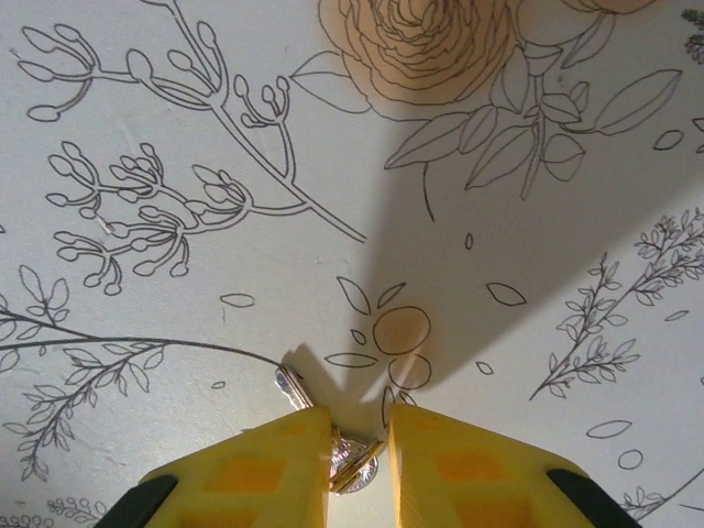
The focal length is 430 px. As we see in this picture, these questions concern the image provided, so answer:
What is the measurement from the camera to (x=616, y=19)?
3.35 inches

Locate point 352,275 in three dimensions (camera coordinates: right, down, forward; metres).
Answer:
(-0.001, 0.002, 0.091)

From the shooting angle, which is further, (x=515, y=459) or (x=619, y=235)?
(x=619, y=235)

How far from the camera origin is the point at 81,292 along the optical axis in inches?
3.39

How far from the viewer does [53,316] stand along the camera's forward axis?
8.7 centimetres

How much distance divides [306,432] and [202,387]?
29mm

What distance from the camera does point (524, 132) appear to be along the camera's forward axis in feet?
0.29

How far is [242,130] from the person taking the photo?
0.08 m

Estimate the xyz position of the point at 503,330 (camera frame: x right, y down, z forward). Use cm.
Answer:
(3.3, 1.5, 9.6)

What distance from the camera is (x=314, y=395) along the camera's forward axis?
0.312 feet

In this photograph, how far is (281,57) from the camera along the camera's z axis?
81 millimetres

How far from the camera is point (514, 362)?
9.8 cm

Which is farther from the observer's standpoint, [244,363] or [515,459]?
[244,363]

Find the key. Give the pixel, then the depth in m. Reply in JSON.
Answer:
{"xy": [350, 468], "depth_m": 0.099}

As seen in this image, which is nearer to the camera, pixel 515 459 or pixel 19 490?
pixel 515 459

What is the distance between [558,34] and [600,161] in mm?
27

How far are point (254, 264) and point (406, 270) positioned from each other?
1.25 inches

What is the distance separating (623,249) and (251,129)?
8.4 centimetres
